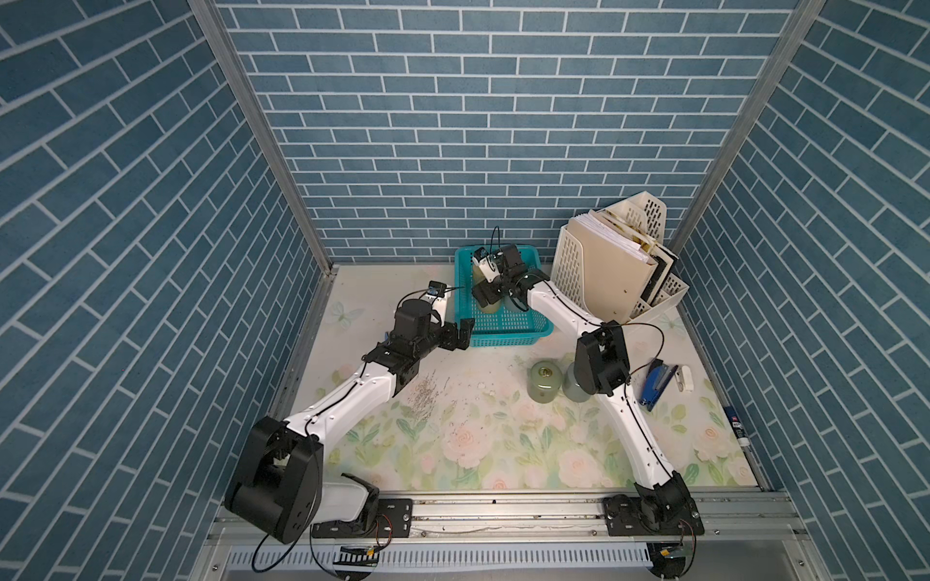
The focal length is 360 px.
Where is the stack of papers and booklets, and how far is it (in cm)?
(614, 231), 88.6 cm
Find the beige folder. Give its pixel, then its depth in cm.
(617, 280), 85.2 cm
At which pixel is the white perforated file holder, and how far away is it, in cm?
(645, 209), 108.1 cm
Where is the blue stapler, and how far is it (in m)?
(660, 374), 0.954 m
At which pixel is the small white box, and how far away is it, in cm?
(687, 382), 93.4 cm
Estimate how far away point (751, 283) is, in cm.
88.1
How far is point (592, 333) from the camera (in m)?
0.676
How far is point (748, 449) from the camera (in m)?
0.897
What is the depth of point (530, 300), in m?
0.798
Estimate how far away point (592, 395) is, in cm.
68.3
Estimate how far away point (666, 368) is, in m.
0.970
